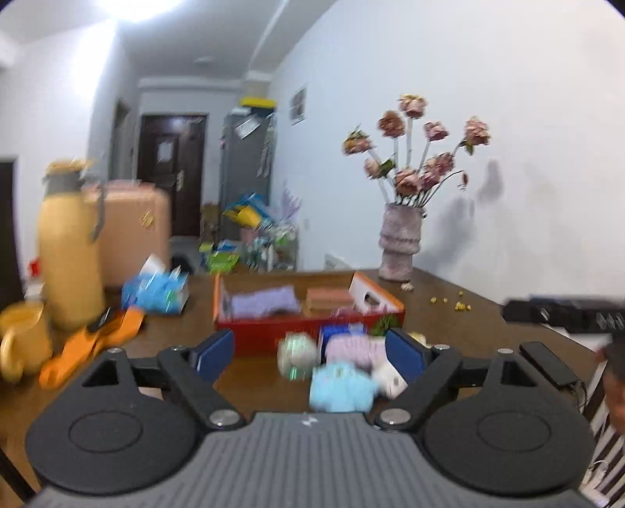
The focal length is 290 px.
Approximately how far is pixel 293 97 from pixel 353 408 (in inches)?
108.49

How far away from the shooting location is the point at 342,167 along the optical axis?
5.485 ft

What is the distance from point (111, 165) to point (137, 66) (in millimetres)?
1589

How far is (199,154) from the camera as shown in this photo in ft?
14.222

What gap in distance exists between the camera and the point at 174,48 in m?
2.607

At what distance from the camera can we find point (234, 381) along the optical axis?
375 mm

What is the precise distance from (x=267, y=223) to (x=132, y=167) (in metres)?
3.043

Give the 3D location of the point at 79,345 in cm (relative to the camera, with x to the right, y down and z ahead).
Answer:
(-38.7, 14.2, 35.9)

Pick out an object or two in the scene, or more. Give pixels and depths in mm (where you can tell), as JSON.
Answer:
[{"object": "orange-edged cardboard box", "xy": [260, 337], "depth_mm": 428}, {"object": "round pale ball", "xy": [297, 356], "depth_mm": 387}, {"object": "light blue plush", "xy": [340, 387], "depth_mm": 333}, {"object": "blue tissue pack", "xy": [156, 291], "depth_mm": 524}, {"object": "yellow mug", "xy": [22, 344]}, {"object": "lilac pouch", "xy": [262, 303], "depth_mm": 577}]

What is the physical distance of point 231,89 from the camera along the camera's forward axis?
402.6 centimetres

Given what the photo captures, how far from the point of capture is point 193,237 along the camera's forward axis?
4582mm

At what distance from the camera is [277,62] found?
294.2 centimetres

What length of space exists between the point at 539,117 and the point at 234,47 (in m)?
3.494

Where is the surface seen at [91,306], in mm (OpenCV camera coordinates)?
(-428, 90, 448)

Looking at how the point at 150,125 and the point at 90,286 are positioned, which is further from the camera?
the point at 150,125

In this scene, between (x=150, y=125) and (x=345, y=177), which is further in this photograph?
(x=150, y=125)

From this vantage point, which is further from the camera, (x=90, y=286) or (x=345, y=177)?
(x=345, y=177)

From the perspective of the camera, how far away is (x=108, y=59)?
186.4 centimetres
